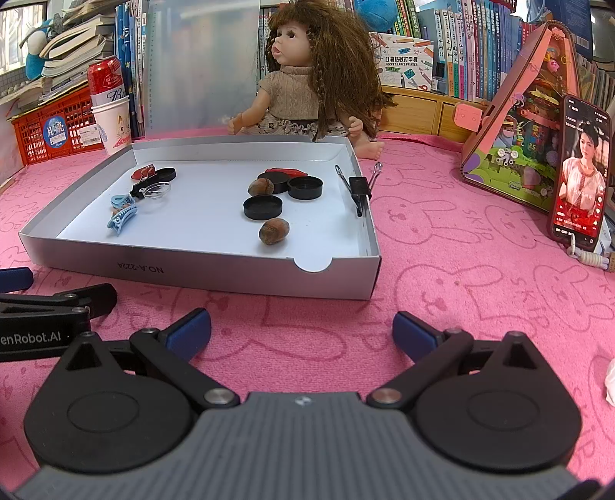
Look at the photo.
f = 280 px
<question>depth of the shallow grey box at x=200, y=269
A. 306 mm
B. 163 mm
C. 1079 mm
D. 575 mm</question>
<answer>B</answer>
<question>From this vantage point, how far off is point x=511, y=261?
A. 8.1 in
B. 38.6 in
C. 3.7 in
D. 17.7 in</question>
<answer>A</answer>
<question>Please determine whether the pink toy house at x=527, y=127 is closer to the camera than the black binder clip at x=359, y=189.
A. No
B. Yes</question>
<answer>A</answer>
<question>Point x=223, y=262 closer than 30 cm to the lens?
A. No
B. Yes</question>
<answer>B</answer>
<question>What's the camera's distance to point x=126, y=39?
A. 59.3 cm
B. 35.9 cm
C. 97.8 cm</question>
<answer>B</answer>
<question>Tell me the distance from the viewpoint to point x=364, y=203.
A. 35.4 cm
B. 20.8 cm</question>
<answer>B</answer>
